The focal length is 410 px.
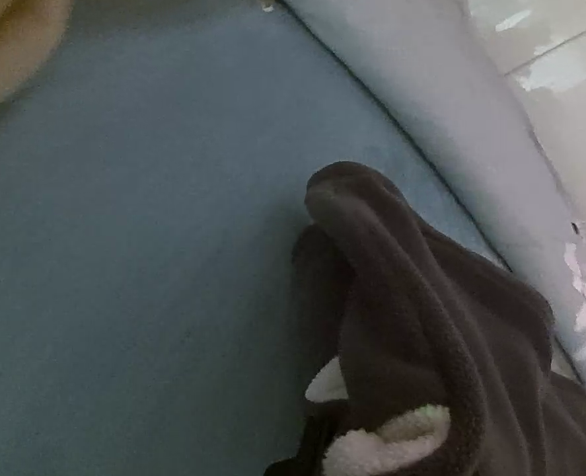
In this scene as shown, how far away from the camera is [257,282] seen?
0.196m

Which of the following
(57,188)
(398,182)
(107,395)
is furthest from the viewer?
(398,182)

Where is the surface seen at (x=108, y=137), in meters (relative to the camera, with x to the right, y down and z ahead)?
(-0.092, -0.052, 0.182)

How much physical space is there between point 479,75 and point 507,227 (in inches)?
18.32

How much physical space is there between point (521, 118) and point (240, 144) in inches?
40.80

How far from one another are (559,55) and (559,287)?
129.7 centimetres

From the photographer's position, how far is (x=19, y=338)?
114 mm

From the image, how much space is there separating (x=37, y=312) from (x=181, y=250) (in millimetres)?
71

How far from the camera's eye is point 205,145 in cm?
22.3

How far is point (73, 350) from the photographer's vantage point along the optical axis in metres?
0.124

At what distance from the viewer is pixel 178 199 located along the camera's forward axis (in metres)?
0.193

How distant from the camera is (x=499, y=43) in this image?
1315 millimetres

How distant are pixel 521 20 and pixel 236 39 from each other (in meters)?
1.459

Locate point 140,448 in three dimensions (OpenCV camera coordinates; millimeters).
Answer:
(-56, 68, 120)

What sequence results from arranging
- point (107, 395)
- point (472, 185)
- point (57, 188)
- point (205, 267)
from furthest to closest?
point (472, 185) > point (205, 267) > point (57, 188) > point (107, 395)

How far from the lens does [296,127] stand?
0.967ft

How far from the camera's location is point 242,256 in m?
0.200

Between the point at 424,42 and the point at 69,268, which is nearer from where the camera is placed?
the point at 69,268

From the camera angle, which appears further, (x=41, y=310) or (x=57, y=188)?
(x=57, y=188)

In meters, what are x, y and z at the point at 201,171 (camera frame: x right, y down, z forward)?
(-0.049, -0.036, 0.212)

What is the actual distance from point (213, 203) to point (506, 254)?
388 millimetres

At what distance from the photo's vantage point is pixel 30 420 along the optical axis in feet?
0.333
